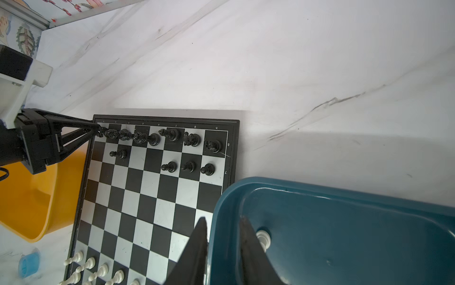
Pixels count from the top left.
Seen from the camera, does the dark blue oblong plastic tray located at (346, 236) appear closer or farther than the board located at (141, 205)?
closer
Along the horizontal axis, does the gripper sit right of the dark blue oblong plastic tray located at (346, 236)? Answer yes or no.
No
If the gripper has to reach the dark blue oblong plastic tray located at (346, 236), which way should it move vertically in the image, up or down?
down
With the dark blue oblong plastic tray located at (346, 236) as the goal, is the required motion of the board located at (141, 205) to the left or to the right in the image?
right
